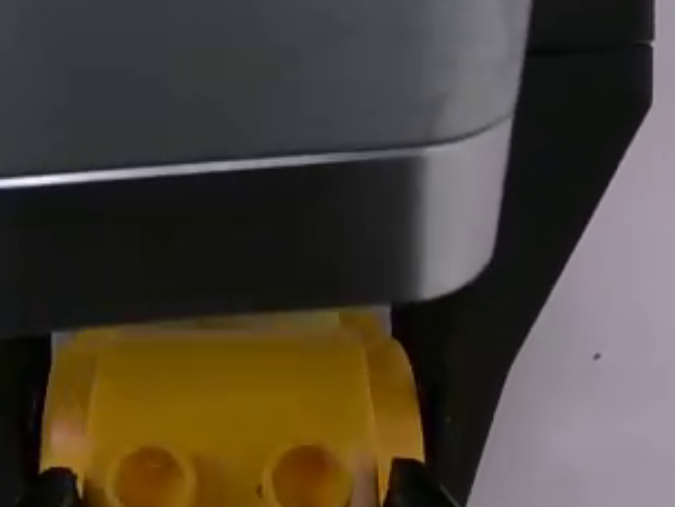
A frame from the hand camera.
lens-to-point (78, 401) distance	99 mm.
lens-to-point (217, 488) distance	93 mm.
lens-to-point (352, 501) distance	93 mm.
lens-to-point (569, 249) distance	114 mm.
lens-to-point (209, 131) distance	52 mm.
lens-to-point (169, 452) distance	90 mm.
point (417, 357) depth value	128 mm.
